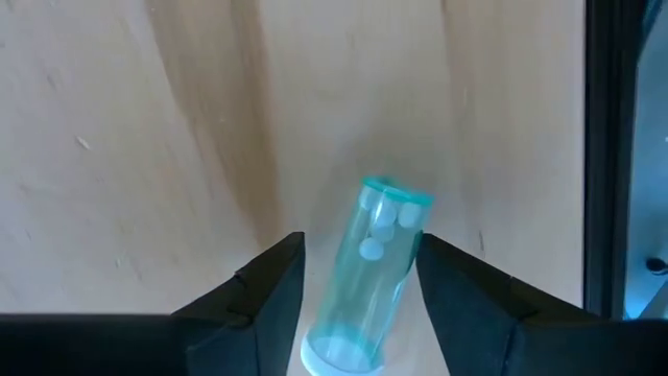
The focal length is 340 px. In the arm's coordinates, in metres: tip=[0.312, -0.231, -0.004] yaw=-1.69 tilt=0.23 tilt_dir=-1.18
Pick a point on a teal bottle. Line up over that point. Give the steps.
Teal bottle: pixel (371, 277)
Where the gripper would land: (367, 249)
Error right in the image: about -0.003 m
Error up in the image: about -0.004 m
Image right, in the arm's axes = (cos(yaw), sin(yaw)) = (cos(-1.69), sin(-1.69)) = (-0.119, -0.993)
Image up, in the arm's axes = (-sin(yaw), cos(yaw)) = (0.993, -0.119)
Move = error right * image right + error up * image up = -0.003 * (-0.119, -0.993) + (-0.004) * (0.993, -0.119) = (-0.004, 0.003) m
Goal = tip + move = (0.312, -0.231) + (-0.004, 0.003) = (0.308, -0.228) m
Distance to move = sqrt((-0.004)^2 + 0.003^2) = 0.005 m
Already lined up (within 0.02 m)? 0.005 < 0.02, so yes
